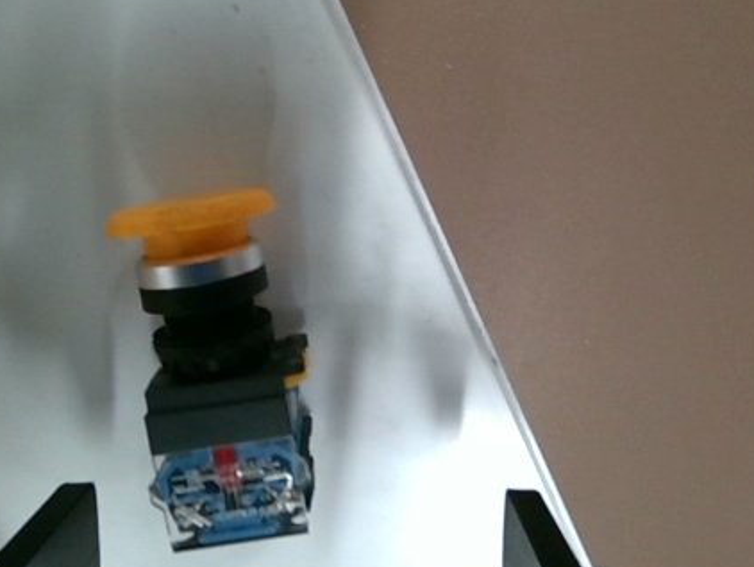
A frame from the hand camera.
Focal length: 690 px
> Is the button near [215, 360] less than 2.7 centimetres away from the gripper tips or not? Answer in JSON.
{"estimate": false}
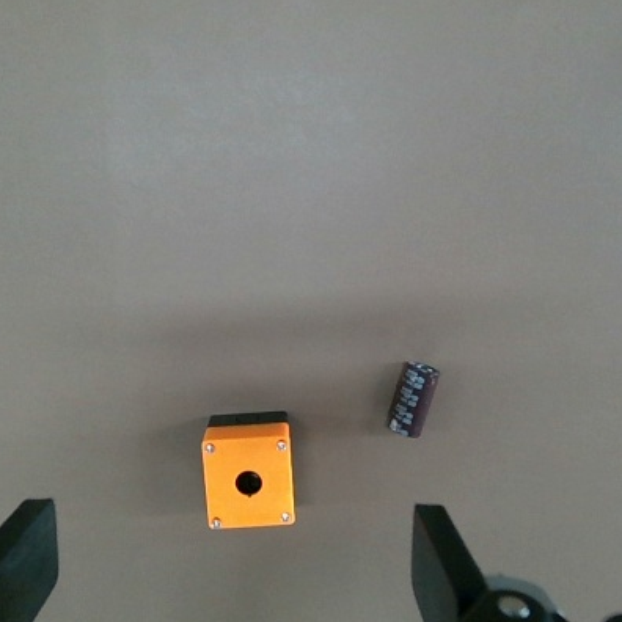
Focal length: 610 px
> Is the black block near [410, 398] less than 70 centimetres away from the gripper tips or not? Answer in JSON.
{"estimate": true}
